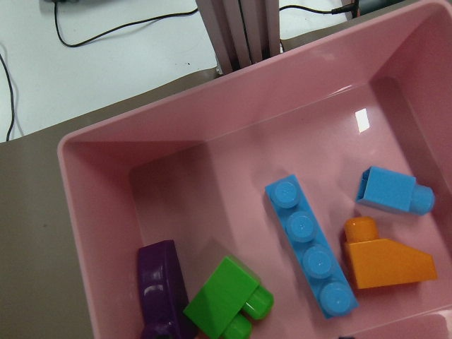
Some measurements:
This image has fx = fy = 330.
Prompt: Moving the long blue brick near x=330, y=287 which way, right or left, would make it more off-centre in the picture?
Response: Right

Prompt: After rotating this photo by 180 degrees, is the green block near x=233, y=289 to the left or right of the long blue brick near x=330, y=287?
Response: Right

